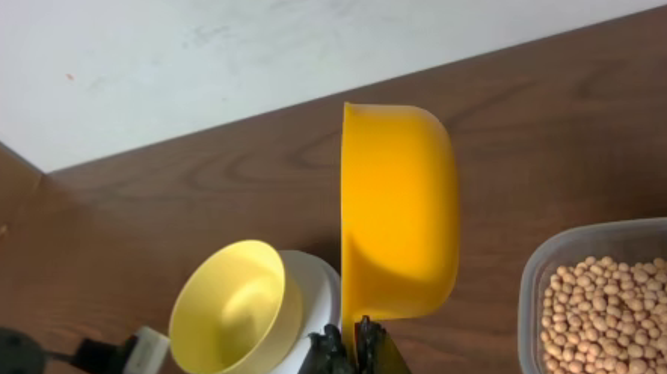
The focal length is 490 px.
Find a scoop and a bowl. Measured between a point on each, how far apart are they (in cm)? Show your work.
Scoop: at (400, 202), depth ≈ 10.1 cm
Bowl: at (237, 312), depth ≈ 44.0 cm
Difference across the image ≈ 14.5 cm
Depth difference = 44.0 − 10.1 = 33.9 cm
Distance = √(difference across the image² + depth difference²) = √(14.5² + 33.9²) = 36.9 cm
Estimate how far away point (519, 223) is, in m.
0.40
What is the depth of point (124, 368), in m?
0.34
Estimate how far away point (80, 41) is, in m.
0.69
